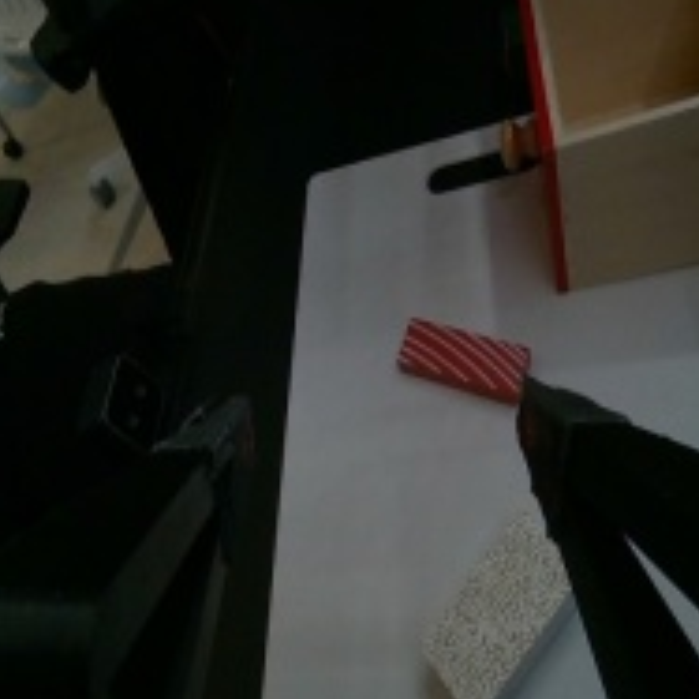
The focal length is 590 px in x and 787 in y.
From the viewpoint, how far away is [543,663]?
0.277m

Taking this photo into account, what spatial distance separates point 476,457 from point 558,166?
0.126 m

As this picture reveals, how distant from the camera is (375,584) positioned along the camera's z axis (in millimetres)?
319

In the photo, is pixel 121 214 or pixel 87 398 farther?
pixel 121 214

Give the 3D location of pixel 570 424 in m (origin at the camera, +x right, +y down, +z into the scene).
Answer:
(0.044, 0.011, 0.117)

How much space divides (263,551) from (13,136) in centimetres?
216.0

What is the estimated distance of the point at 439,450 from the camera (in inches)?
13.47

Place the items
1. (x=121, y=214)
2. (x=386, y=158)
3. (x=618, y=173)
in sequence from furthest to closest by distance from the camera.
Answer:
(x=121, y=214)
(x=386, y=158)
(x=618, y=173)

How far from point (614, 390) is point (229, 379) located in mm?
252

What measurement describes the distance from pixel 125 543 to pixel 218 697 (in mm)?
268

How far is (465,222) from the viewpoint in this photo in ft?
1.350

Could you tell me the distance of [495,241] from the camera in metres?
0.396

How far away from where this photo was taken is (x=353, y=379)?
384 millimetres

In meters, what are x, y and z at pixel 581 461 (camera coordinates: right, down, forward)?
(0.045, 0.016, 0.114)

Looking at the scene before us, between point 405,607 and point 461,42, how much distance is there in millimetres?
365

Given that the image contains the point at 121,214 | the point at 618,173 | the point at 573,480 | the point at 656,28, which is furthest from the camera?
the point at 121,214

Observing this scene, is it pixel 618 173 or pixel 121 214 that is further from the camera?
pixel 121 214

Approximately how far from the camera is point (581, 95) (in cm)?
39.5

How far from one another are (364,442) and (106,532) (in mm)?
277

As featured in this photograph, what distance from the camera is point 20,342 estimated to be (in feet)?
2.143

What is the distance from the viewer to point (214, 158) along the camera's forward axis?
548mm

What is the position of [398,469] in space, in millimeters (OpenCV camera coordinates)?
(29, 53, 345)
